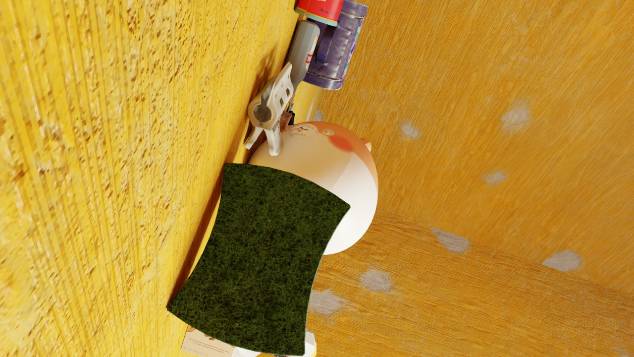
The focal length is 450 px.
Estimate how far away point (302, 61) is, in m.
0.906
